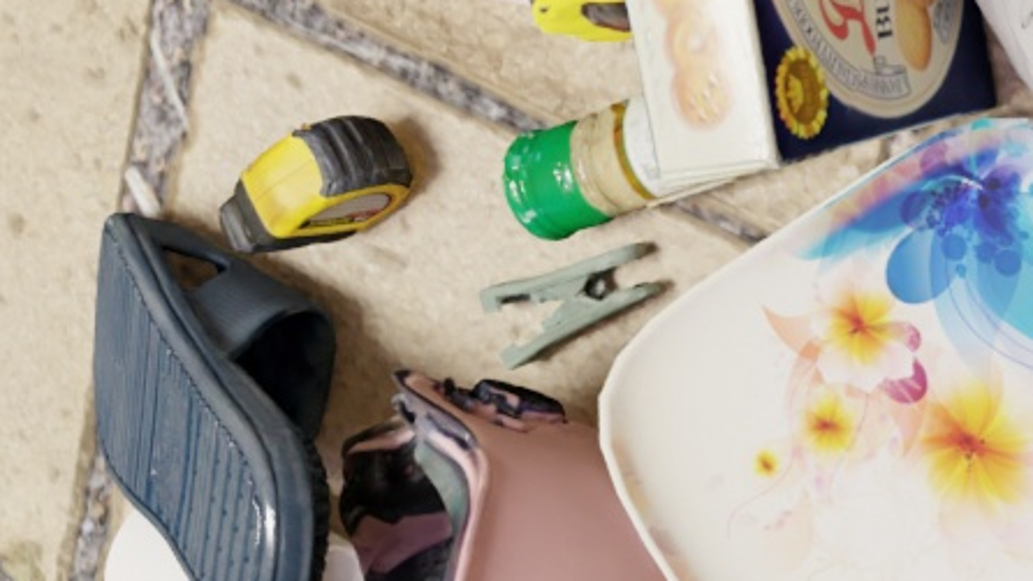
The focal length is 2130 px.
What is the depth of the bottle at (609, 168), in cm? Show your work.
Edges: (532, 234), (739, 168)
Real size ~ 7.6 cm
Size in pixels = sqrt((739 - 532)**2 + (234 - 168)**2) = 217 px
Depth = focal length * real size / size in pixels = 2130 * 7.6 / 217 = 74.6 cm
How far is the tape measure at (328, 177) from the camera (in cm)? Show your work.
Edges: (220, 220), (408, 157)
Real size ~ 7.6 cm
Size in pixels = sqrt((408 - 220)**2 + (220 - 157)**2) = 198 px
Depth = focal length * real size / size in pixels = 2130 * 7.6 / 198 = 81.8 cm
